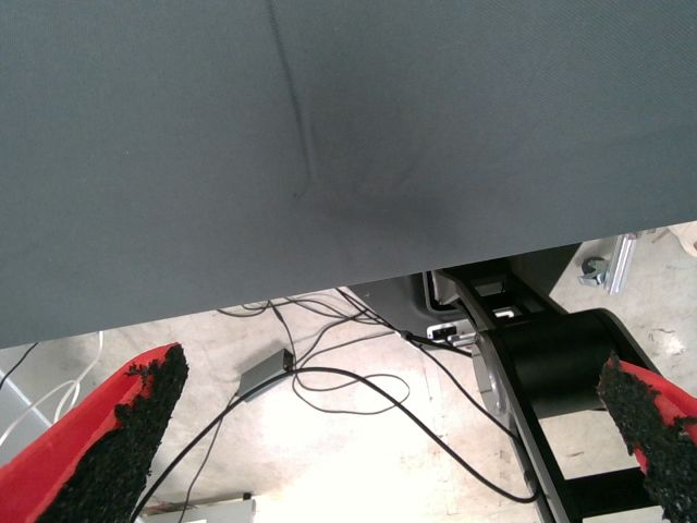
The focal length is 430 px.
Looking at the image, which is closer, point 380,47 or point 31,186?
point 380,47

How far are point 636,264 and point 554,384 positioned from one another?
1051 mm

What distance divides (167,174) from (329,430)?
179.4 cm

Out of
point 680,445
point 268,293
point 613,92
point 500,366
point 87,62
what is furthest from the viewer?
point 500,366

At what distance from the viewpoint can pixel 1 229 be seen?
23.1cm

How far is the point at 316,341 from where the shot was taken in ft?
5.12

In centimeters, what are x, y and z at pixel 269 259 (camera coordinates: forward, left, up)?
(25.4, 5.1, 0.4)

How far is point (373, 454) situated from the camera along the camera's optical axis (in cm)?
194.8

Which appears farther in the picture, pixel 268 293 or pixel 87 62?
pixel 268 293

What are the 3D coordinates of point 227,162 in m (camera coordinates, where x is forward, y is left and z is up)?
(0.220, 0.067, 0.054)

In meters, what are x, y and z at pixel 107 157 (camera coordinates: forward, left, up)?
(0.213, 0.126, 0.056)

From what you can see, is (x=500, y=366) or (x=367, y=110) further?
(x=500, y=366)

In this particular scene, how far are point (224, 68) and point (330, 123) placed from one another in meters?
0.06

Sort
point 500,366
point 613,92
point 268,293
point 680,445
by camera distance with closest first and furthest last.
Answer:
point 680,445 → point 613,92 → point 268,293 → point 500,366

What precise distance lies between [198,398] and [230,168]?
5.701ft

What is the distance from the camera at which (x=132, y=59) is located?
0.19 meters

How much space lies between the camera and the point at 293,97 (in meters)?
0.20

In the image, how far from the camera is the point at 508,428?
0.49 meters

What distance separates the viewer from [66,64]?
190 mm

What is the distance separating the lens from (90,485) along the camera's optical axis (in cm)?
6.4

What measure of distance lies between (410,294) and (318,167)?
0.70m

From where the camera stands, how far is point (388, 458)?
1.97 metres

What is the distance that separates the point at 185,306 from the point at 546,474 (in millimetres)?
371
